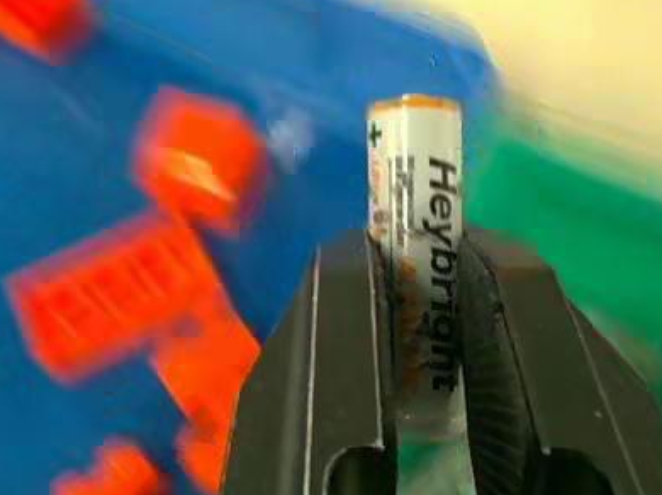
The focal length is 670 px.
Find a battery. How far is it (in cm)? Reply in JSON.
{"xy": [413, 129], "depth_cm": 8.9}
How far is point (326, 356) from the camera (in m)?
0.066
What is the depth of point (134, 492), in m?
0.178
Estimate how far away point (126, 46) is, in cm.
26.3
